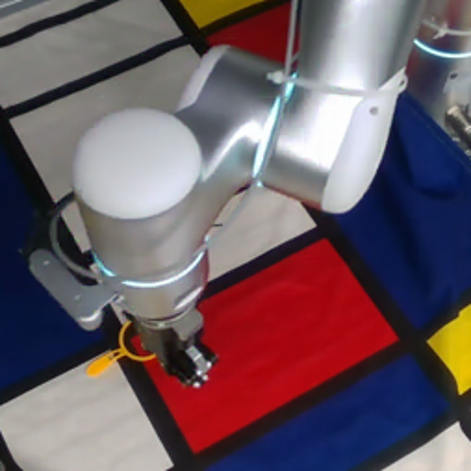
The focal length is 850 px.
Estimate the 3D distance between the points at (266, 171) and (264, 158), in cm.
1.2
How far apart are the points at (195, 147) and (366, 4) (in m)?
0.16
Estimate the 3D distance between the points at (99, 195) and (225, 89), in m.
0.14
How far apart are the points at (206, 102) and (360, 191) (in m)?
0.14
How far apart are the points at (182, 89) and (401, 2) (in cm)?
17.4
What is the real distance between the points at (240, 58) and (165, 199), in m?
0.16
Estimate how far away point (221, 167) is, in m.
0.65
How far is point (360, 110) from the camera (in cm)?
64.2
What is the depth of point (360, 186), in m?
0.67
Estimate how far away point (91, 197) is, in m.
0.59
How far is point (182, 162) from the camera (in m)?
0.59
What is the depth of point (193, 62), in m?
0.68
